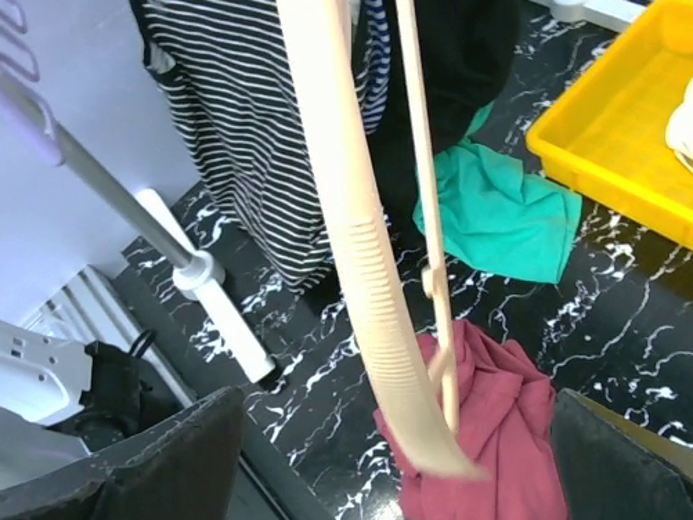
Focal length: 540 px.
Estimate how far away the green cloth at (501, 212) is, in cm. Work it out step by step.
Real size ≈ 12.4 cm
Edge pixels: (458, 257), (539, 175)
Apparent size = √((539 - 458)² + (257 - 175)²) = 115 px
Distance from the camera = focal length × real size / apparent size = 540 × 12.4 / 115 = 58.2 cm
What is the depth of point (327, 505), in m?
0.515
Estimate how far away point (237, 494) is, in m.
0.544
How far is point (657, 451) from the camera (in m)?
0.095
